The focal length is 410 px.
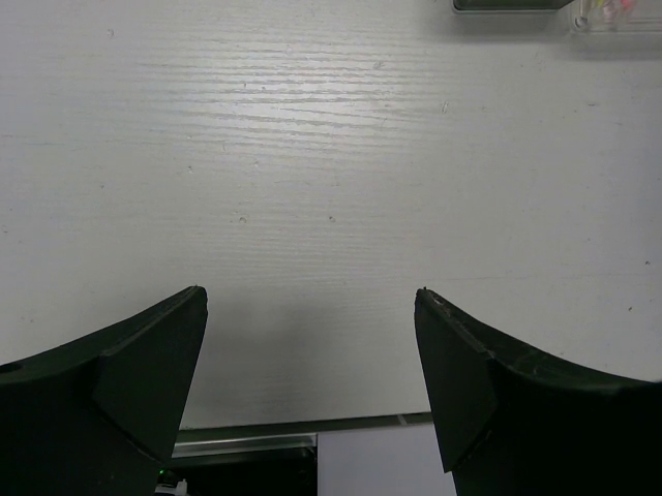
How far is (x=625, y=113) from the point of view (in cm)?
27.0

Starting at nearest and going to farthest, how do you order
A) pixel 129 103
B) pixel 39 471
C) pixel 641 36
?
pixel 39 471 → pixel 129 103 → pixel 641 36

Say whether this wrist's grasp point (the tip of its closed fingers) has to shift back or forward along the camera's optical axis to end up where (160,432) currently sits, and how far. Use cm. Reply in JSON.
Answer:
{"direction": "back", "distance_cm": 3.9}

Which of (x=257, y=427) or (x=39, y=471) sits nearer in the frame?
(x=39, y=471)

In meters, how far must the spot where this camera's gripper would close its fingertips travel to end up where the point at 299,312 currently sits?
0.111

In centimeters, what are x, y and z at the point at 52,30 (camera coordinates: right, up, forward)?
(-14.7, 12.0, 21.7)

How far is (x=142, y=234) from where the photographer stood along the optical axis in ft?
0.782

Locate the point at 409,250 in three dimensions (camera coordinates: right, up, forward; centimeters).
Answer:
(5.5, 0.1, 26.2)

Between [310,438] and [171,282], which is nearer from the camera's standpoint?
[171,282]

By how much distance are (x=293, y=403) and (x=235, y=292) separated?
3.28 inches

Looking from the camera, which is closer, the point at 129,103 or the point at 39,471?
the point at 39,471

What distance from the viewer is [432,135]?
0.254m

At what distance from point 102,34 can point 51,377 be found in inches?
8.73

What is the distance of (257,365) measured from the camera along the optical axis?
0.849 ft

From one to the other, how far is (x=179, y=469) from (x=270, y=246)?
152mm

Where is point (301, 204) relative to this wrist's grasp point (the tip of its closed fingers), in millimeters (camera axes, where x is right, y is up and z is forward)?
(-8, 46, 99)

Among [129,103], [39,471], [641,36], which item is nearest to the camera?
[39,471]

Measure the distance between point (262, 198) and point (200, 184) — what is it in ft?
0.122

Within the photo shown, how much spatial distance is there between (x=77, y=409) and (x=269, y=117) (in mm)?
198

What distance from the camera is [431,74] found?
248 mm

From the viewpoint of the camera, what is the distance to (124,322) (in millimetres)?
106

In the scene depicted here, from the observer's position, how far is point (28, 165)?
8.86 inches

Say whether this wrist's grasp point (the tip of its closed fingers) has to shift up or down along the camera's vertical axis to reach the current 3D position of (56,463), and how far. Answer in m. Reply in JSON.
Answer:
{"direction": "down", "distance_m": 0.020}

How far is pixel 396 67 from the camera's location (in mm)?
245

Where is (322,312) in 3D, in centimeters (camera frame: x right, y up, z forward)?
(-0.1, -3.9, 26.0)

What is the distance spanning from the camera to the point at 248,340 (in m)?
0.256

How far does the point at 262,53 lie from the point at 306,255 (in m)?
0.122
